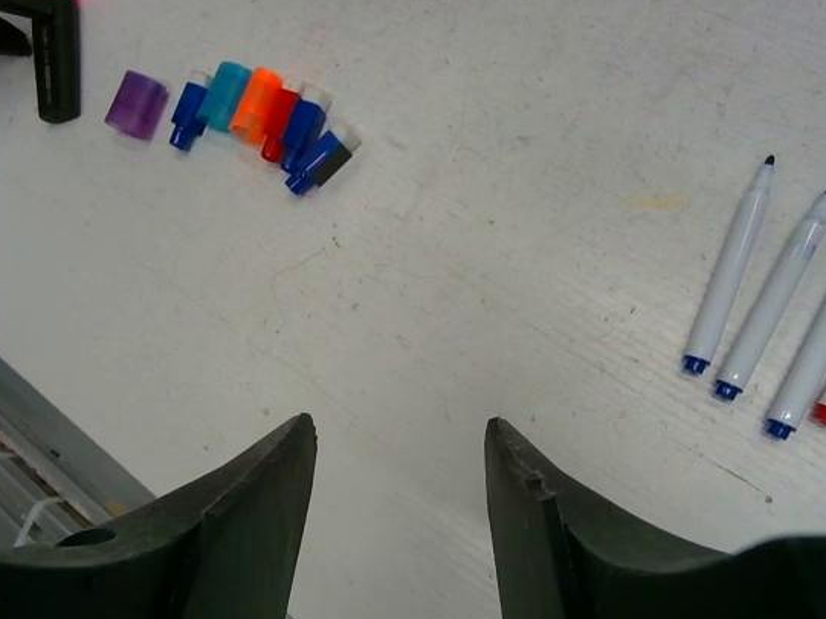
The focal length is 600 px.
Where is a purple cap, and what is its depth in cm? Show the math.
Pixel: (139, 101)
Edge pixels: (126, 133), (150, 78)
Span in pixels = sqrt((150 - 126)**2 + (133 - 78)**2) = 60 px
Actual span ~ 3.2 cm
Depth = focal length * actual span / span in pixels = 600 * 3.2 / 60 = 32.0 cm
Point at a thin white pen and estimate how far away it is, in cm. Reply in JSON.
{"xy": [756, 330], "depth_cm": 21.7}
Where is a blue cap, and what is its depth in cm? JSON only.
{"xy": [725, 392], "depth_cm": 21.9}
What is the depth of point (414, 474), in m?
0.259
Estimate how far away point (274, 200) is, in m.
0.297
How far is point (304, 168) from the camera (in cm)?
27.9
